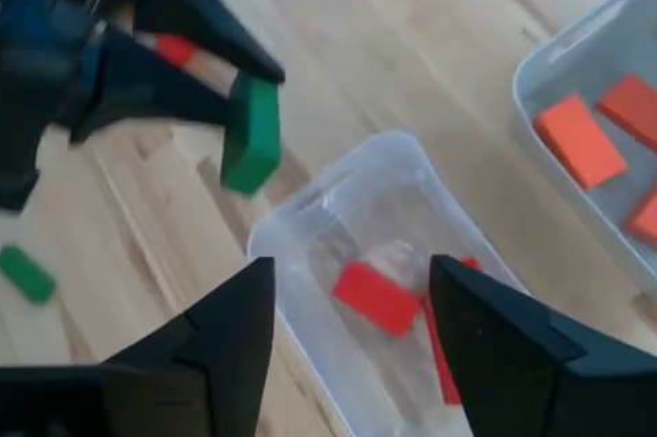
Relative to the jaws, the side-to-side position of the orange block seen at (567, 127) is 0.162 meters to the right.
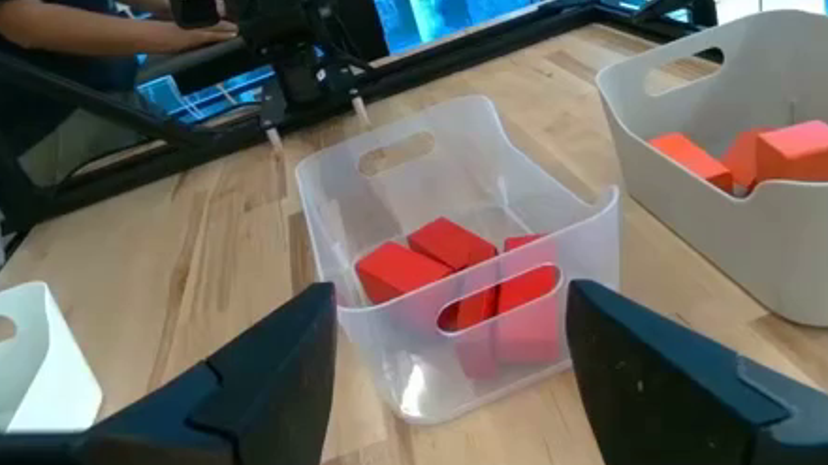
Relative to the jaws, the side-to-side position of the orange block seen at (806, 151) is 0.178 meters to the right.
